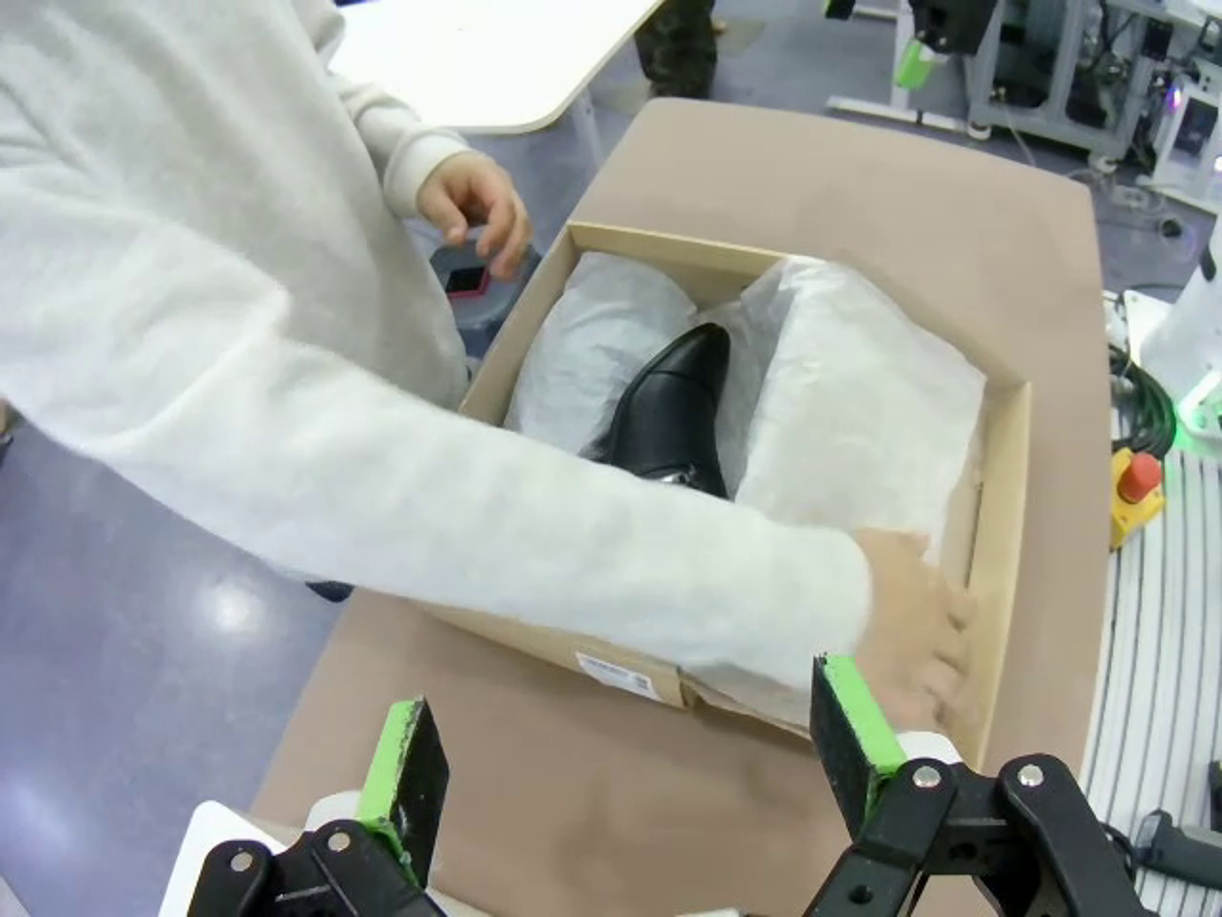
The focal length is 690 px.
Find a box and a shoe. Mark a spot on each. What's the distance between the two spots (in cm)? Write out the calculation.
Box: pixel (715, 272), depth ≈ 55.4 cm
Shoe: pixel (659, 440), depth ≈ 48.1 cm
Gap across the image ≈ 15.2 cm
Depth gap = 55.4 - 48.1 = 7.3 cm
Total distance = sqrt(gap across the image^2 + depth gap^2) = sqrt(15.2^2 + 7.3^2) = 16.9 cm
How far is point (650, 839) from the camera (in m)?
0.43
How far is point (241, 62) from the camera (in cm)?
36.2
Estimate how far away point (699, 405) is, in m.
0.51
